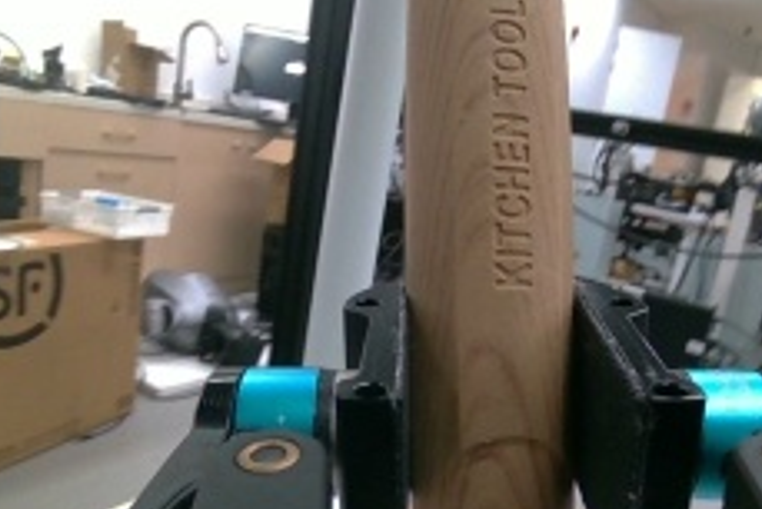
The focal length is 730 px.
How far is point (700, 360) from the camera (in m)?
3.04
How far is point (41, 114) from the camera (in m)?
2.56
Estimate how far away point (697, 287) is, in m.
3.43
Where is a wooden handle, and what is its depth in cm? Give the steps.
Pixel: (484, 88)
Endpoints: (407, 252), (570, 252)
Apparent size = 570 - 407 = 163 px
Physical size ≈ 2.2 cm
Depth = focal length × physical size / apparent size = 730 × 2.2 / 163 = 9.9 cm
